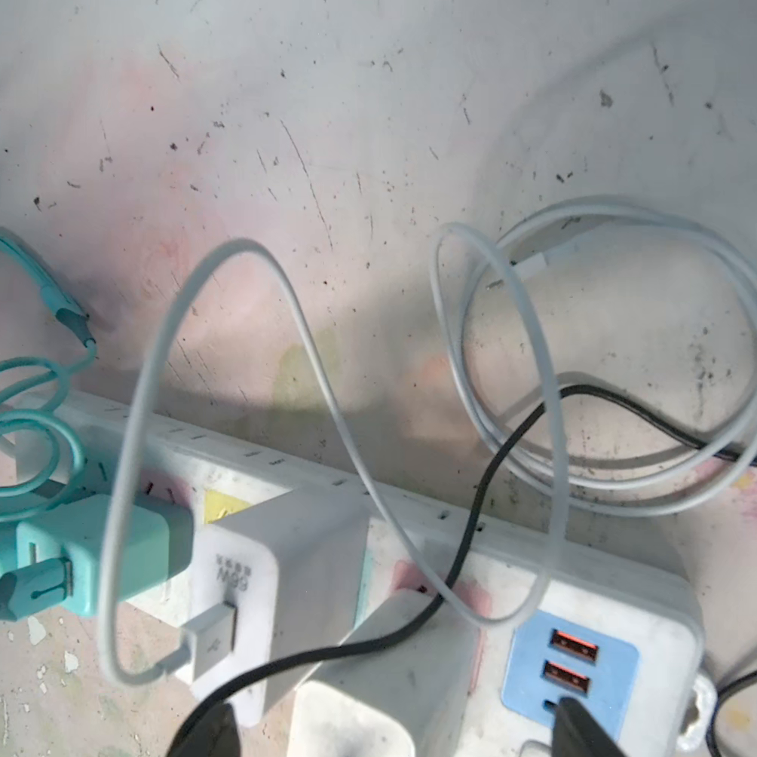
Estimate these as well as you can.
If we only count the gripper's forward direction, how far is the white power strip from the fingertips? Roughly is fine.
about 0.10 m
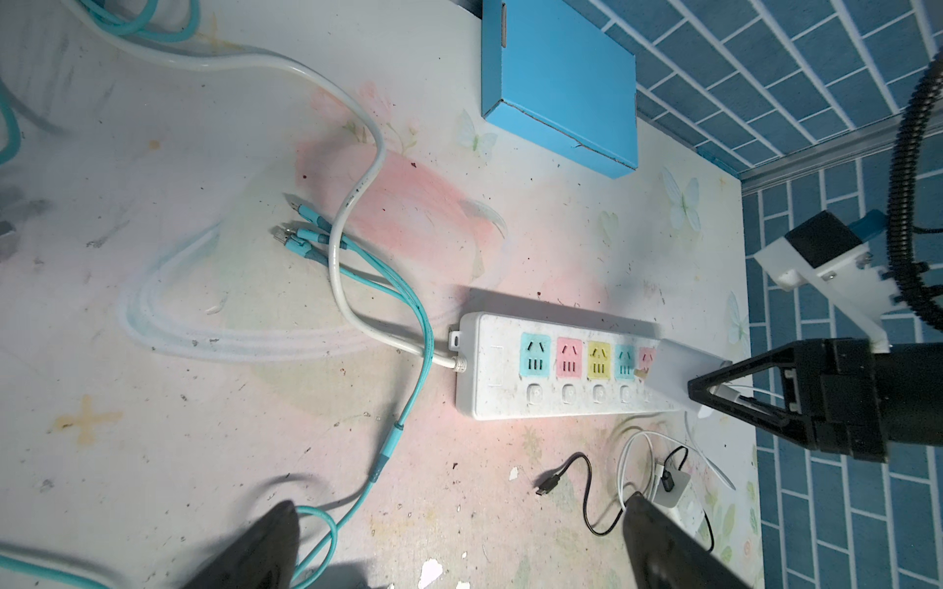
If we only count the gripper's forward direction, how far is the power strip at 545,369 from the fingertips? Roughly is fine.
about 0.17 m
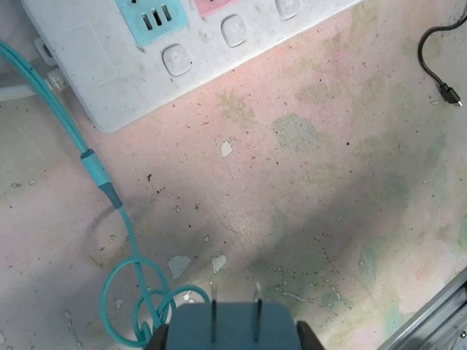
If we only count the gripper's forward direction, how far is the power strip at 142,36 from the fingertips? Roughly is fine.
about 0.10 m
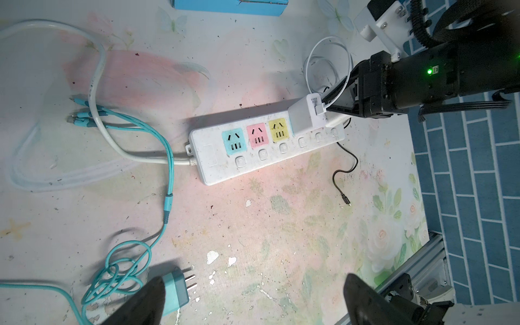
If we only count the gripper's forward direction, how far is the power strip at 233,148 from the fingertips? Roughly is fine.
about 0.20 m
